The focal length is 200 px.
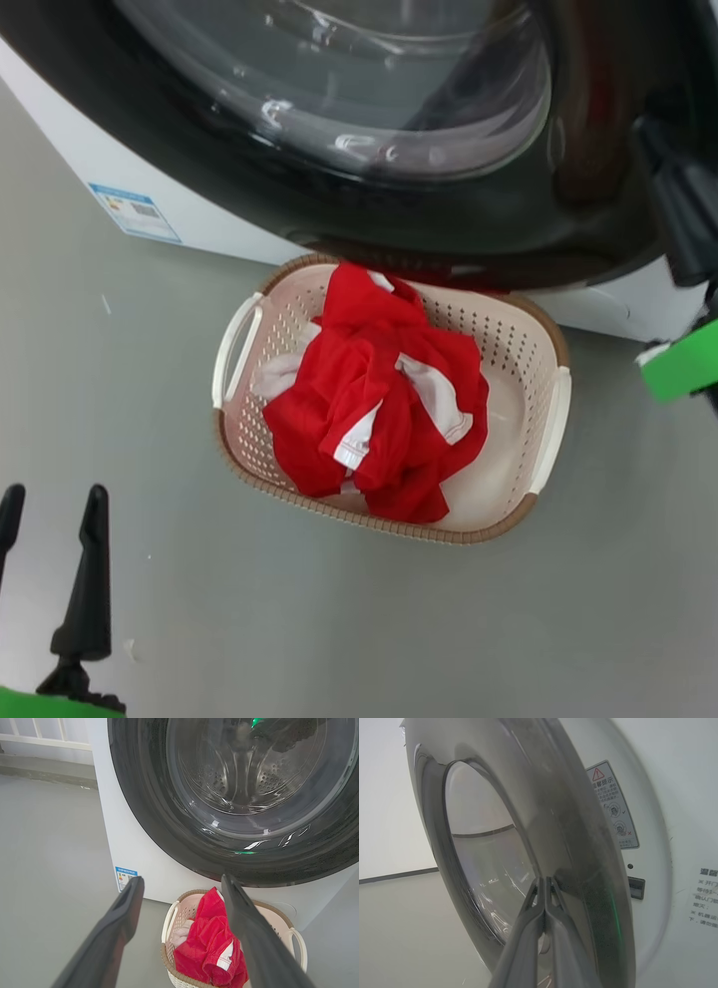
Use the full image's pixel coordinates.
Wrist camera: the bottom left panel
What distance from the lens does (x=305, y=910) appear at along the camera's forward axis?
0.52 metres

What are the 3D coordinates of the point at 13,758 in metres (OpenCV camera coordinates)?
(-1.255, -0.715, 1.497)

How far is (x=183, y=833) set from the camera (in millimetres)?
433

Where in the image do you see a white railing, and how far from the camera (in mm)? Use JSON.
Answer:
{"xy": [25, 739], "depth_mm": 1355}

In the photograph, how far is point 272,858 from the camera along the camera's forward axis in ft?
1.34

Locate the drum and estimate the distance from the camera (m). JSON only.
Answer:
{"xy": [249, 775], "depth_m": 0.391}

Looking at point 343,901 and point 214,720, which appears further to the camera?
point 343,901

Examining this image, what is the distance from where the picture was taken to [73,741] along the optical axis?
1296mm

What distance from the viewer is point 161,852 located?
1.711ft

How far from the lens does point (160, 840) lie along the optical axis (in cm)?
45.7

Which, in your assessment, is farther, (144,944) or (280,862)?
(144,944)

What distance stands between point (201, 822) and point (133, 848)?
21.1 centimetres

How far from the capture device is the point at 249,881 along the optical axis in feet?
1.42

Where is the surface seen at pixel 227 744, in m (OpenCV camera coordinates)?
(0.093, -0.208, 0.373)

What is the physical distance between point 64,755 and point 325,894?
1721 millimetres

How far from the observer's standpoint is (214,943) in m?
0.42

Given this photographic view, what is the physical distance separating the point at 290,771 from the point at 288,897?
0.33 metres

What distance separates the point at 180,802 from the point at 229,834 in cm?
13.2

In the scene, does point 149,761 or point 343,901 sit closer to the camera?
point 149,761
